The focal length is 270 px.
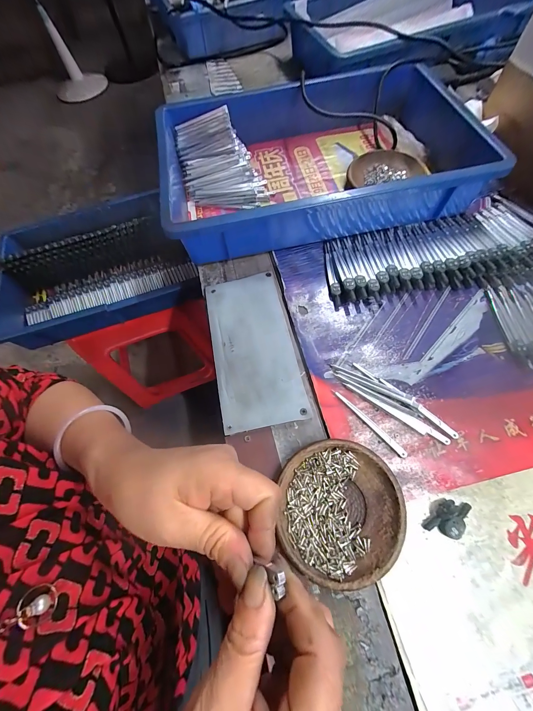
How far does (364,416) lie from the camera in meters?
0.29

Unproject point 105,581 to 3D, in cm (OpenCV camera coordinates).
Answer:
(-12.3, 17.2, 20.9)

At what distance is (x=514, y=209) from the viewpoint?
384 mm

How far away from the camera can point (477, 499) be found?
0.26 metres

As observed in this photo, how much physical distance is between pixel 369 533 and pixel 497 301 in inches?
12.03

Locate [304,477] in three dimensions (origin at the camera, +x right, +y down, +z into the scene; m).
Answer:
(0.036, 0.117, 0.262)

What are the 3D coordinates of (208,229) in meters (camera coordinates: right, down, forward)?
(-0.068, -0.147, 0.319)

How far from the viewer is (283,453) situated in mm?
286

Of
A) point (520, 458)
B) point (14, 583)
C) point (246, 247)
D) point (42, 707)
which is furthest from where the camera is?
point (246, 247)

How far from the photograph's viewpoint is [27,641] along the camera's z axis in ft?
0.53

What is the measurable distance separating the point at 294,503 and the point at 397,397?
0.15 m

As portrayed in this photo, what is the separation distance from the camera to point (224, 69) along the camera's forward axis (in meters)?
0.63

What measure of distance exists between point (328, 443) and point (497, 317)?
0.851 ft

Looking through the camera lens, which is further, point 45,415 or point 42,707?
point 45,415

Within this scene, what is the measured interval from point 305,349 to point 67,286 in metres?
0.54

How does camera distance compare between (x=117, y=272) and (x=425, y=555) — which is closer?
(x=425, y=555)

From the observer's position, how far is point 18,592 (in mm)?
170

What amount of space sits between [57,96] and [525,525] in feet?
8.87

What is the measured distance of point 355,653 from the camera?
8.62 inches

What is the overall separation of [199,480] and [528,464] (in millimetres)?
311

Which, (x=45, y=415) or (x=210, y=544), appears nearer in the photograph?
(x=210, y=544)

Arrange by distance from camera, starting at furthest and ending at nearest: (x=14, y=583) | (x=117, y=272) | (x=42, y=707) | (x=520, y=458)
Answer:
(x=117, y=272) > (x=520, y=458) > (x=14, y=583) > (x=42, y=707)

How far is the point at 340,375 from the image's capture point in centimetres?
31.2
